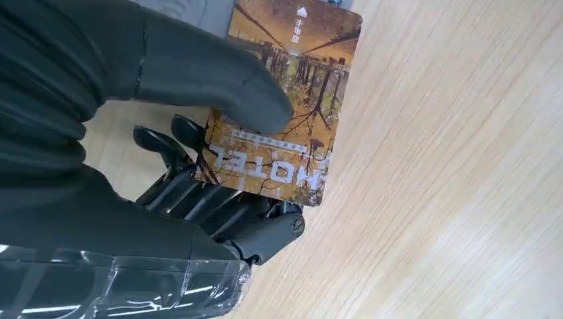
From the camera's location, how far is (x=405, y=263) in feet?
0.70

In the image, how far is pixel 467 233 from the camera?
0.688ft

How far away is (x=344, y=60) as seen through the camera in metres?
0.12

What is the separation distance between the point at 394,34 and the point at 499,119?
0.09 metres

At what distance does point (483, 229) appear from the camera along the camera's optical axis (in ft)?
0.69

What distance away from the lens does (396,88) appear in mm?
158

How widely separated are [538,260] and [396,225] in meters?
0.14

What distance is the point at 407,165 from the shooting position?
0.588ft

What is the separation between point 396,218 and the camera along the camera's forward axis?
0.642 ft

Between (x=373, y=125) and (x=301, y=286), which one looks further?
(x=301, y=286)

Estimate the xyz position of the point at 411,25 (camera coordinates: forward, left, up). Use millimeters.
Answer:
(146, -66, 70)

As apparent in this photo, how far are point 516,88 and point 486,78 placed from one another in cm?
2.2

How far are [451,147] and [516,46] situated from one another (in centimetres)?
6.3

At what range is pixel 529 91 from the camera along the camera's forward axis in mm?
168

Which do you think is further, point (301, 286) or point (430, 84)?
point (301, 286)

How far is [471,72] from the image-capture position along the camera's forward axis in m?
0.16

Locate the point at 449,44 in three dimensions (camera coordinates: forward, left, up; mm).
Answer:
(151, -89, 63)

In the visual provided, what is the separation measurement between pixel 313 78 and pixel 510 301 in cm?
27.6

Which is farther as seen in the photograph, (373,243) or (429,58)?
(373,243)

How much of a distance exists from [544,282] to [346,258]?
18.4cm

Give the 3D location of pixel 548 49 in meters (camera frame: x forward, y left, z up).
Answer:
(0.159, -0.149, 0.063)
